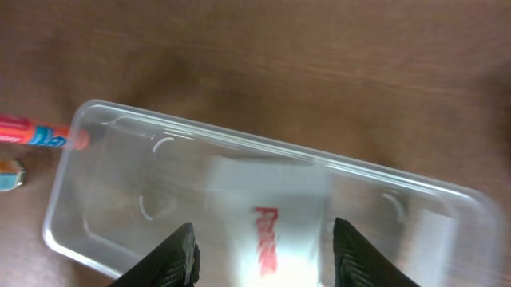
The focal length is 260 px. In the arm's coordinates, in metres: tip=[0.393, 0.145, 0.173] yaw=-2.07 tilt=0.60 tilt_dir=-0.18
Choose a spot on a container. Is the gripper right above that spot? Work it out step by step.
Container: pixel (169, 171)
Spot straight below the gripper: (290, 199)
Offset right in the picture: about -0.142 m
Offset up in the picture: about 0.030 m
Picture right, in the arm's axes = (cos(yaw), sin(yaw)) = (cos(-2.07), sin(-2.07)) = (-0.479, -0.878)
Picture up, in the arm's axes = (-sin(yaw), cos(yaw)) = (0.878, -0.479)
Move = offset right * picture right + offset up * picture up = -0.142 * (-0.479, -0.878) + 0.030 * (0.878, -0.479) = (0.094, 0.110) m
New position = tip + move = (0.393, 0.145) + (0.094, 0.110) = (0.487, 0.255) m
Length of the move = sqrt(0.094^2 + 0.110^2) = 0.145 m
Lined up (within 0.02 m)? 0.145 >= 0.02, so no
